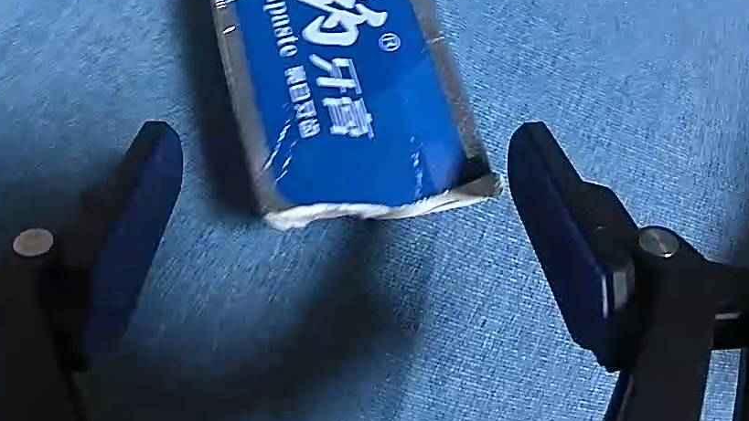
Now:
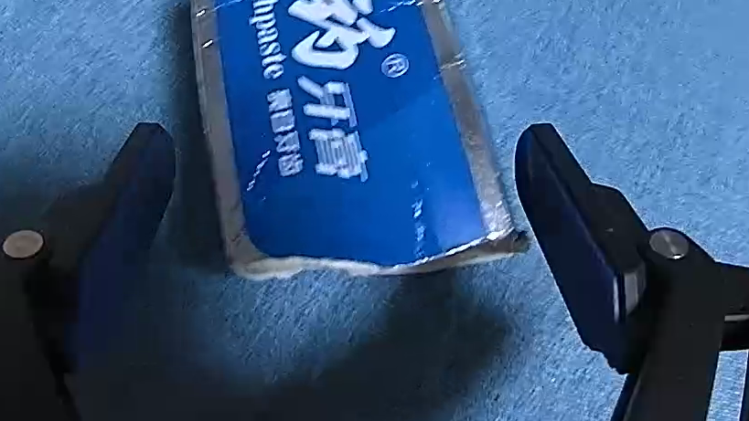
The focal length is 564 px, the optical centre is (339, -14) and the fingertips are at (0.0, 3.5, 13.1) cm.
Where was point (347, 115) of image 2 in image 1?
[353, 84]
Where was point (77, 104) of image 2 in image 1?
[95, 89]
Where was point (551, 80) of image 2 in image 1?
[513, 49]
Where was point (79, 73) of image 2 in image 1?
[94, 60]
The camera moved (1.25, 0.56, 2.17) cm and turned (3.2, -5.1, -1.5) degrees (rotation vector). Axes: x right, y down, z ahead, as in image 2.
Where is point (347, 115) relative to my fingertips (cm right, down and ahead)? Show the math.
Match in image 1: (353, 84)
Lens distortion: small
With the camera's turn undone = (353, 84) rotated by (-3.2, 5.1, 1.5) degrees = (401, 119)
Parallax in x = 401 - 347 = 54 px
Pixels from centre = 401 - 339 = 62 px
Depth = (focal length * move right - pixels from centre * move ahead) / parallax = (564 * 1.25 - 62 * 2.17) / 54 = (705 - 134.54) / 54 = 570.46 / 54 = 10.6 cm
Right of the camera = (x - centre x) * depth / focal length = (347 - 339) * 10.6 / 564 = 0.2 cm
Down from the camera = (y - centre y) * depth / focal length = (115 - (-14)) * 10.6 / 564 = 2.4 cm
Offset = (right, down, depth) - fingertips = (0.2, 2.4, 10.6) - (0.0, 3.5, 13.1) = (0.2, -1.1, -2.5) cm
Would closing now pinch that exact spot? maybe
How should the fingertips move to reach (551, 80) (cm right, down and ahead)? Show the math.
Match in image 1: (513, 49)
Lens distortion: too large to triangulate
Depth: about 15.6 cm
Right of the camera: about 6.3 cm
Down from the camera: about 2.8 cm
Offset = (right, down, depth) - fingertips = (6.3, 2.8, 15.6) - (0.0, 3.5, 13.1) = (6.3, -0.7, 2.5) cm
Would closing now pinch that exact spot? no
